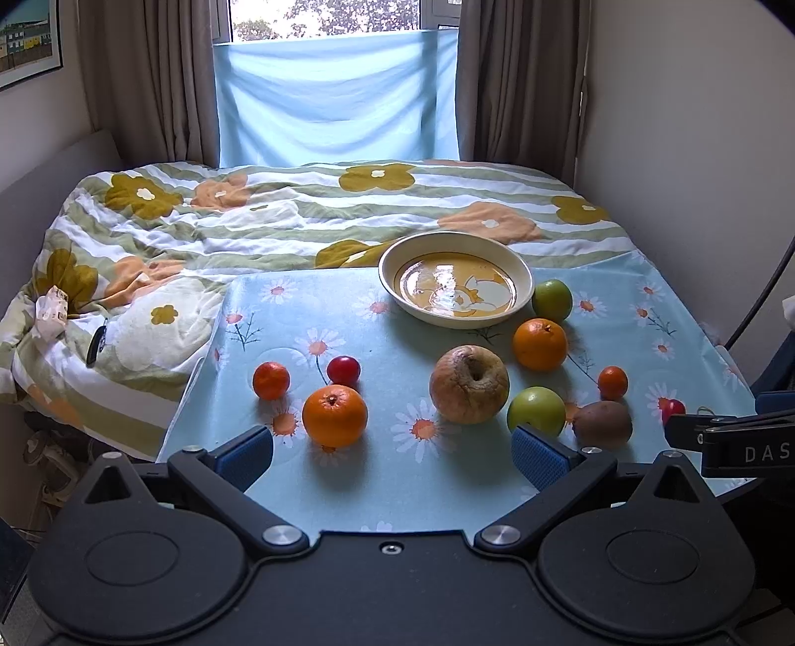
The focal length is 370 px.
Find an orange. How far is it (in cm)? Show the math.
Position in the image: (335, 411)
Endpoints: (306, 430), (364, 402)
Apparent span = √((364 − 306)² + (430 − 402)²) = 64 px
Actual span ≈ 5.6 cm
Distance = focal length × actual span ÷ apparent span = 370 × 5.6 ÷ 64 = 32.4 cm
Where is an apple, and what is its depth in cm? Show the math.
Position in the image: (467, 386)
Endpoints: (429, 384), (509, 384)
Apparent span = 509 − 429 = 80 px
Actual span ≈ 7.0 cm
Distance = focal length × actual span ÷ apparent span = 370 × 7.0 ÷ 80 = 32.4 cm
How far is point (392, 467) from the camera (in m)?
0.313
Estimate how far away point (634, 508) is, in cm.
6.2
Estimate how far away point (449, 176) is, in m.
1.214
